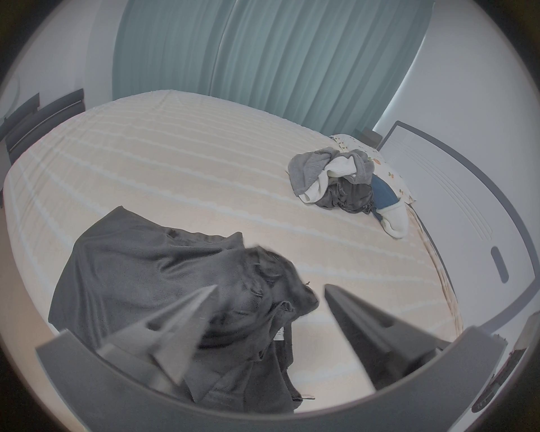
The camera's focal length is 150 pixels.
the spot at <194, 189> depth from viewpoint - 10 inches
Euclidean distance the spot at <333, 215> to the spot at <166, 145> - 19 inches
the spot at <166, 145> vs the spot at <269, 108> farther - The spot at <269, 108>
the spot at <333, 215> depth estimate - 14 inches
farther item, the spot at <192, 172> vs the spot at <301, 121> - The spot at <301, 121>
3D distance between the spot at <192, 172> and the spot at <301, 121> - 56 inches
